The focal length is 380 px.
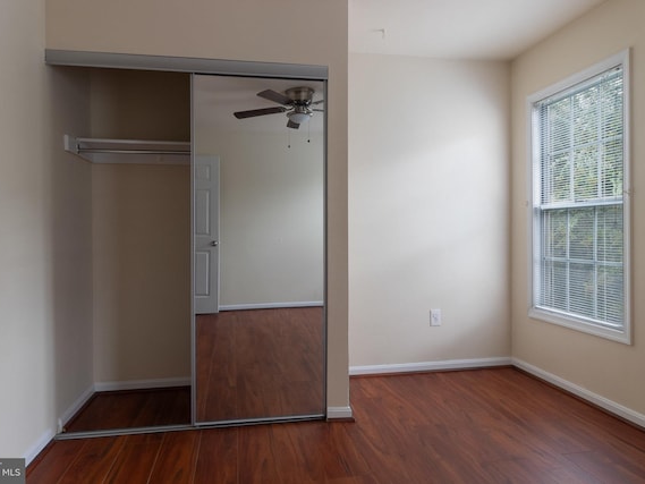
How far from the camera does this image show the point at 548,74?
298 cm

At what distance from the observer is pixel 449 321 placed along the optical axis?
10.7 ft

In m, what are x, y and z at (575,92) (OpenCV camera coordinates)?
(1.82, -1.08, 2.80)

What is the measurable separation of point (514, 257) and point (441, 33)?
1.92 metres

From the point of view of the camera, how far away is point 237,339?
235 centimetres

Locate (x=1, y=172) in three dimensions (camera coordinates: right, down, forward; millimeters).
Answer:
(-1418, -305, 1627)

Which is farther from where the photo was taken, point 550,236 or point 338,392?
point 550,236

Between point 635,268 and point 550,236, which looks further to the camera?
point 550,236

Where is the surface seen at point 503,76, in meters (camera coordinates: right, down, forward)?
(1.57, -1.43, 3.35)

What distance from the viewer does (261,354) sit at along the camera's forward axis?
7.87 feet

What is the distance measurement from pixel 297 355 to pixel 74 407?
1.45 meters

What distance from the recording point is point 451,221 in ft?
10.7

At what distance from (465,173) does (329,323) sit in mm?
1823

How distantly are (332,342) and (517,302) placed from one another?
187 cm

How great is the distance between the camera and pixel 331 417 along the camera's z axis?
237 cm

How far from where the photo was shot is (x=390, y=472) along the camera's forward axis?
1.86 m

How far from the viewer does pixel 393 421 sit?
2366mm

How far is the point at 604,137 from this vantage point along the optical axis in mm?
2574

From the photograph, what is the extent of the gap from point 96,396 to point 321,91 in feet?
8.52

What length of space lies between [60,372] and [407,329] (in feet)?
8.08

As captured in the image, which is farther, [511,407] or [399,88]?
[399,88]
